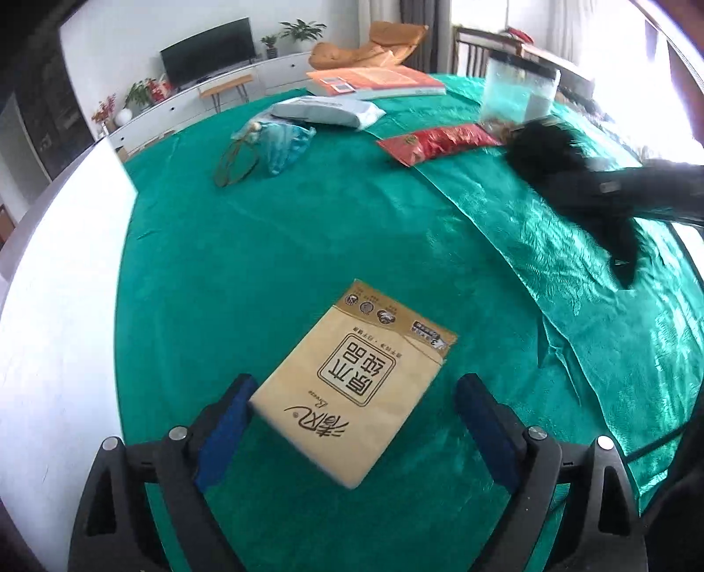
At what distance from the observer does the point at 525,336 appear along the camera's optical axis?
5.03 inches

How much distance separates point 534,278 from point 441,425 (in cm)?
11.0

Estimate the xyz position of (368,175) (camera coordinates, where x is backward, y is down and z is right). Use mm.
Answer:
(-207, -104, 10)

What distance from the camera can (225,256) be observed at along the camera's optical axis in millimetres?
169

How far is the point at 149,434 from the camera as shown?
10.7cm

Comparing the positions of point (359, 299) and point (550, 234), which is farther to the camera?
point (550, 234)

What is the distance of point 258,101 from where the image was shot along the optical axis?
372 millimetres

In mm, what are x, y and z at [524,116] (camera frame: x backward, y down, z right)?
(-198, -200, 181)

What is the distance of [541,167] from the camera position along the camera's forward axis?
109 mm

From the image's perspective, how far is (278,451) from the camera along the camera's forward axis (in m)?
0.106

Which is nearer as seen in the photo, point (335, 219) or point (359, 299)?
point (359, 299)

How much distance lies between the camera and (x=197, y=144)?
0.296 metres

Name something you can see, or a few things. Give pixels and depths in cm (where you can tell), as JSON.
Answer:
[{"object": "white pouch", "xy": [326, 110], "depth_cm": 24.1}, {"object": "white board", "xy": [49, 330]}, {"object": "yellow tissue pack", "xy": [357, 379], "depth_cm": 9.9}, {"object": "red packet", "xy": [436, 141], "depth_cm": 19.9}, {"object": "orange book", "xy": [374, 82], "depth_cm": 32.4}, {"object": "clear jar", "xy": [517, 90]}]

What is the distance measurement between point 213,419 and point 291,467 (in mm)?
48

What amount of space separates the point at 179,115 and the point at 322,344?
9.348 feet

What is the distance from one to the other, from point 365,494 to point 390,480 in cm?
1.3

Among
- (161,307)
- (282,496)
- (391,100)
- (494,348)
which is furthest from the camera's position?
(391,100)

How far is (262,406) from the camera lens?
0.095 meters
